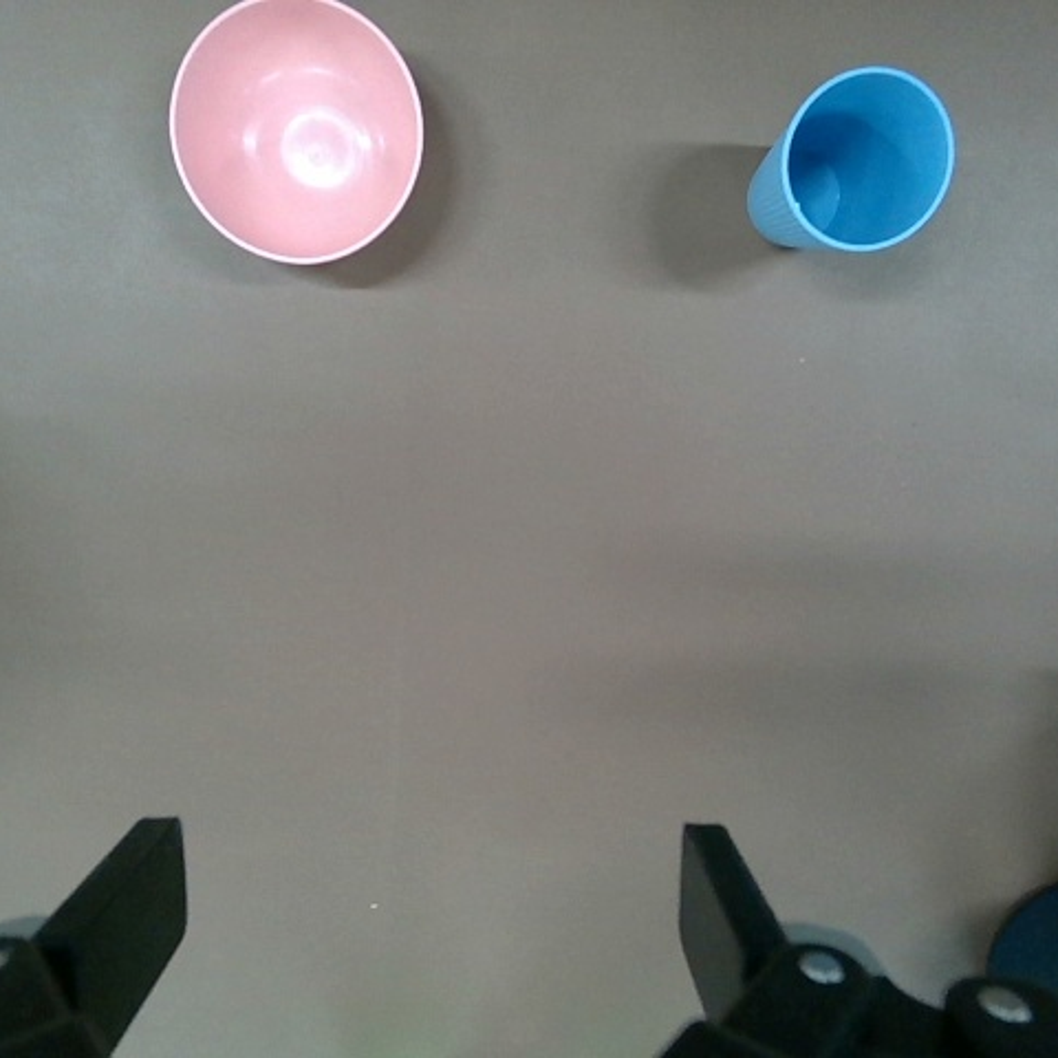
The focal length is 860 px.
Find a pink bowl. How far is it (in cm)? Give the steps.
Location: (298, 111)
Edge pixels: (170, 132), (422, 132)
Size in the image = 422 - 170 = 252 px
True size: about 13.7 cm
Depth = focal length * true size / size in the image = 860 * 13.7 / 252 = 46.8 cm
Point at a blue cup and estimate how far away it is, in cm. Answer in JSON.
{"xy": [856, 175], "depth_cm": 48.7}
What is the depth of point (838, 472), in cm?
54.7
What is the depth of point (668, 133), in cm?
50.5
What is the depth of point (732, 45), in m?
0.495
